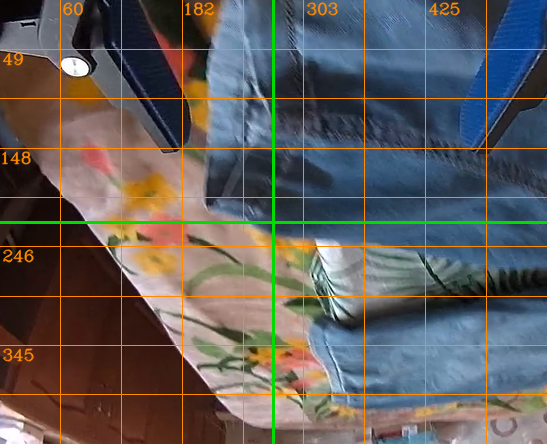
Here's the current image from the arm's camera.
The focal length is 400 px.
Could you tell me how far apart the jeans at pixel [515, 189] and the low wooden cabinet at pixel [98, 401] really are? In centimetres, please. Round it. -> 137
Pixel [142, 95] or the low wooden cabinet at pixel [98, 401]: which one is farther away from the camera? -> low wooden cabinet at pixel [98, 401]
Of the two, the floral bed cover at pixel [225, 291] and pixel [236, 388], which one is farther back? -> pixel [236, 388]
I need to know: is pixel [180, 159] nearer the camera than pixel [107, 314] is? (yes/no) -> yes
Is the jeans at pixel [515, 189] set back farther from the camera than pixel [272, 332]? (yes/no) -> no
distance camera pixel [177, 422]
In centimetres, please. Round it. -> 158
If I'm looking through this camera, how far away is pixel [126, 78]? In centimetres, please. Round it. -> 8
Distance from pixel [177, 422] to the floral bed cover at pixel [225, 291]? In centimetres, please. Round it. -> 119
